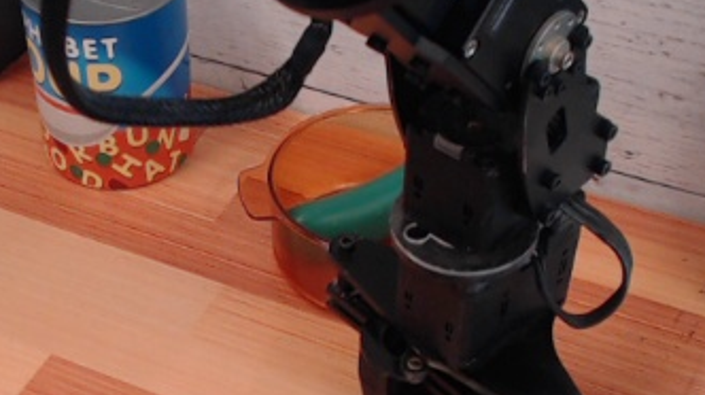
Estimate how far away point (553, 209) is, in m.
0.336
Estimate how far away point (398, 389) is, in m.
0.415
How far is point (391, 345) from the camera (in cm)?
40.4
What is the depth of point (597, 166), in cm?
34.5
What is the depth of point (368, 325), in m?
0.407
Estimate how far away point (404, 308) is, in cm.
38.0
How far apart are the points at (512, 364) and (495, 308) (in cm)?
2.0
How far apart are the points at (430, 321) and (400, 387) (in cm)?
4.8
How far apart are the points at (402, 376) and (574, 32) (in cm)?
14.5
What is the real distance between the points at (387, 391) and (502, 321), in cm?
5.3
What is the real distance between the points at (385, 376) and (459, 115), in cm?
10.3
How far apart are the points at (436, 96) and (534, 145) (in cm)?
3.8
